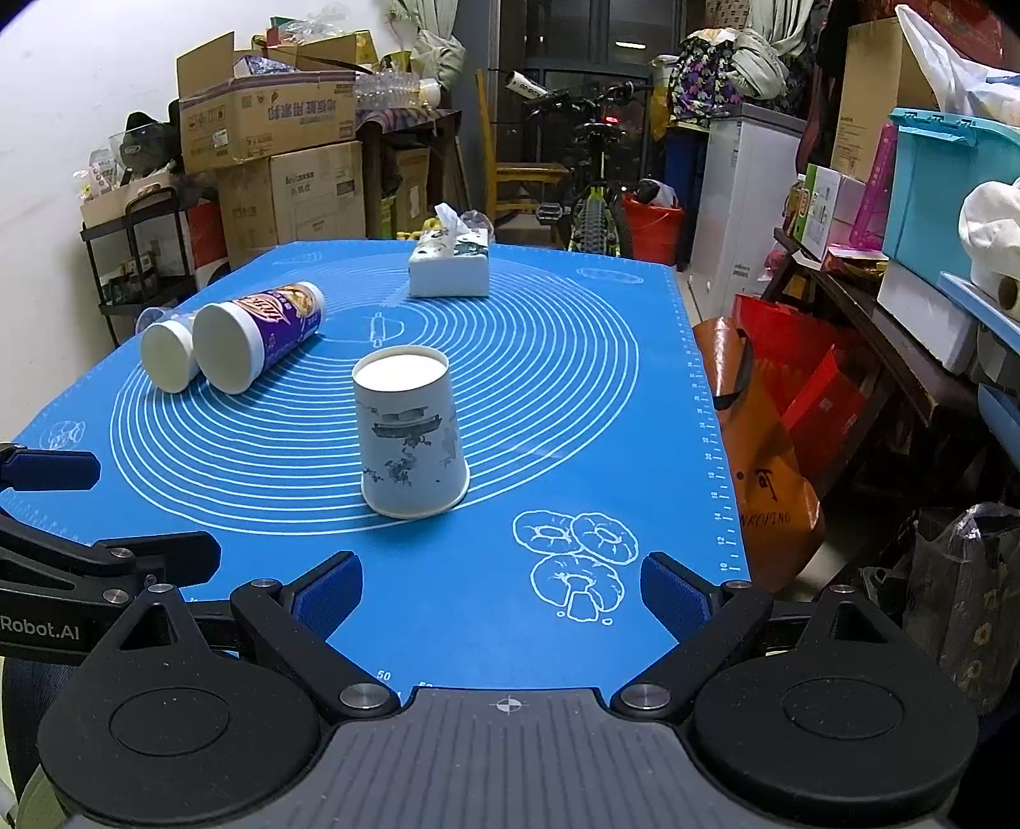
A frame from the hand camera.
**how wide the white cup at (415,473) is? I need it in mm. Answer in JSON.**
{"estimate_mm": 53}

**Between the blue-printed cup at (239,338) and the orange bag at (781,511), which is at greater depth? Answer in JSON.**
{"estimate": "orange bag"}

**What is the longest measurement of the white cup at (415,473)? I need it in mm. Answer in JSON.**
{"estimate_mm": 96}

**At what distance from the camera does the tissue box at (444,266) appear? I need it in mm. Answer in JSON.**
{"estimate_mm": 501}

